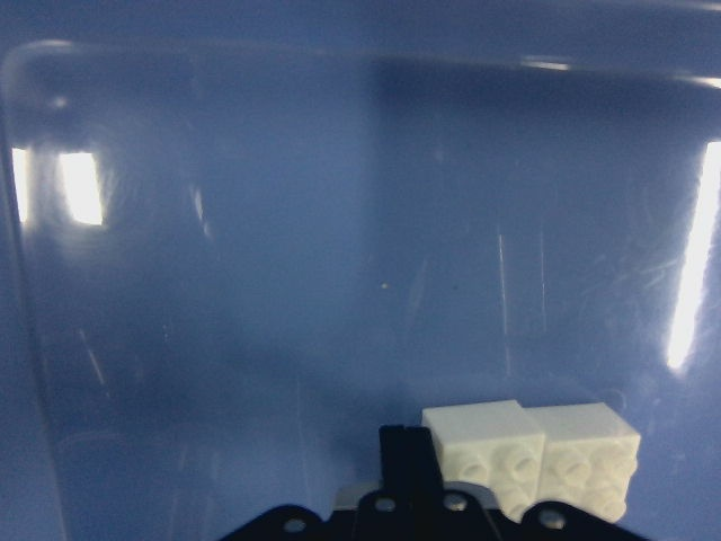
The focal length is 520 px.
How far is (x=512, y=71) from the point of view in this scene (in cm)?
13.8

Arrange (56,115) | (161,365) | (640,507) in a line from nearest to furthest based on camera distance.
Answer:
(56,115)
(161,365)
(640,507)

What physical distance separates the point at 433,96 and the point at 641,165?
0.068 meters

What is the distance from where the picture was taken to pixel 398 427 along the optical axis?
0.157 meters

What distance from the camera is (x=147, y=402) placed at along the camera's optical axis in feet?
0.477

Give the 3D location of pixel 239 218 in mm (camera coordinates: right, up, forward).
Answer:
(-32, 14, 136)

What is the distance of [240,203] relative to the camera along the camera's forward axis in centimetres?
13.4

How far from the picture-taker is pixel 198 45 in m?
0.121

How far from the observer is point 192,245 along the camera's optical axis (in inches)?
5.32

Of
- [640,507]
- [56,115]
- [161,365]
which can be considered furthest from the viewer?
[640,507]

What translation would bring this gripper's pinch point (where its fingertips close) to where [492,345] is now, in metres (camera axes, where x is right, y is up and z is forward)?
(0.028, 0.035, 0.002)

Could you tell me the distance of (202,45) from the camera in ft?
0.398

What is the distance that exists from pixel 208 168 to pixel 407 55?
5.7 cm

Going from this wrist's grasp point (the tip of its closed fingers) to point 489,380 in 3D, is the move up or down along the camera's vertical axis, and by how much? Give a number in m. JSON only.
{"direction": "up", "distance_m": 0.023}

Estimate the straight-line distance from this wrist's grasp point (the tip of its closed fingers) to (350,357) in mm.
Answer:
37

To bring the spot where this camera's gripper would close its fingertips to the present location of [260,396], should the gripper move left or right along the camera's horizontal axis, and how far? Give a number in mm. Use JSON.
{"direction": "left", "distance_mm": 42}

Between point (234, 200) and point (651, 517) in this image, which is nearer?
point (234, 200)

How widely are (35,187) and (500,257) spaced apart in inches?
4.85

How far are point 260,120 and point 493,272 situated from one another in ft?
0.258

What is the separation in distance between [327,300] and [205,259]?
0.035 meters

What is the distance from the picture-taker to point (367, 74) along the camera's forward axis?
13.1cm

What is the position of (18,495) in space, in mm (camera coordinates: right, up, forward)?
(-96, -62, 145)

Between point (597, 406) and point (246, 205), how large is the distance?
131 millimetres

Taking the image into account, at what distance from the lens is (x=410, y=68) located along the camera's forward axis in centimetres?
13.3

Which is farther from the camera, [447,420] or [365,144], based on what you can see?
[447,420]

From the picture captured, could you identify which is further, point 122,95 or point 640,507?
point 640,507

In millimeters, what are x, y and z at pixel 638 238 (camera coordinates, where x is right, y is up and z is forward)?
(85, 11, 162)
